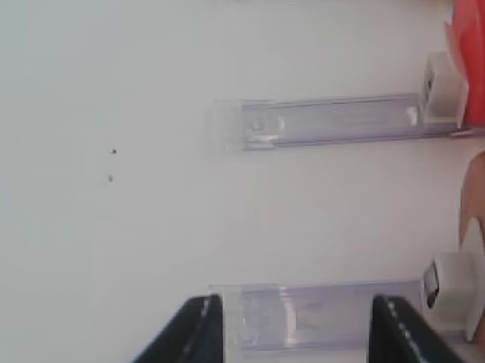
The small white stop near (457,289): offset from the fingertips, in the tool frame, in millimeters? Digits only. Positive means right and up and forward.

[73, -84, 148]

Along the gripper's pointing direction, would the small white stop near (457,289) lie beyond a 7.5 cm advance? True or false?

true

